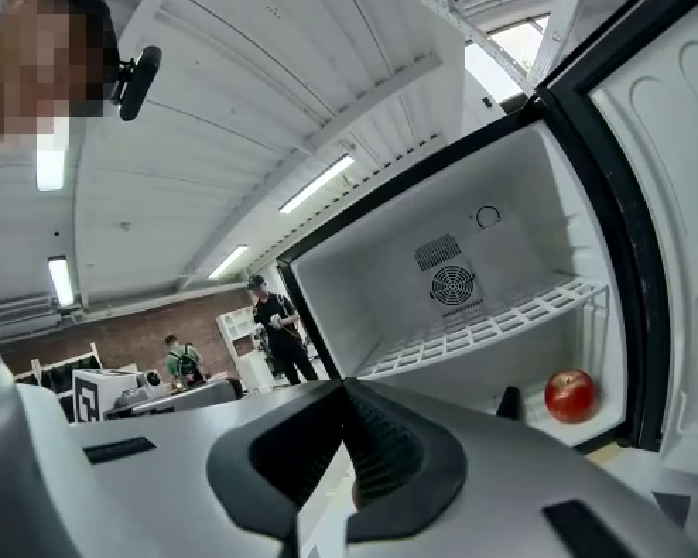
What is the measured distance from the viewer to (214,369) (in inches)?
142.56

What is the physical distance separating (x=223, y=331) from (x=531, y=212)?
4.53 metres

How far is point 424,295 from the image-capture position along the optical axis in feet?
1.41

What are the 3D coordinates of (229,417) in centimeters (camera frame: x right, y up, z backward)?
(-4.2, -5.0, -6.2)

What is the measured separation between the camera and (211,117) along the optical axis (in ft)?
4.20

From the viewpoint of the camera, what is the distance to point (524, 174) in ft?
0.77

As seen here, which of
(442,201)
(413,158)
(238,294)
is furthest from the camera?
(238,294)

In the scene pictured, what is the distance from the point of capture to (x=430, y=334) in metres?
0.34

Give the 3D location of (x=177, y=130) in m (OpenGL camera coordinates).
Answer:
(-1.365, 1.181, -1.202)

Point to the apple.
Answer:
[570,396]

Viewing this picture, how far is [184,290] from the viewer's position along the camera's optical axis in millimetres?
3563

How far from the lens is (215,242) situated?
2.92 meters

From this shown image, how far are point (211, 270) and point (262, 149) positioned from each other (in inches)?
101.32

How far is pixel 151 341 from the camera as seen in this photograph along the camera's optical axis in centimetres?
297.0

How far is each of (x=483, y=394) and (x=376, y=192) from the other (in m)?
0.46

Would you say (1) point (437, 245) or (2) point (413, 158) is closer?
(1) point (437, 245)

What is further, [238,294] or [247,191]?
[238,294]

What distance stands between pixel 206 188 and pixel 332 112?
1597mm
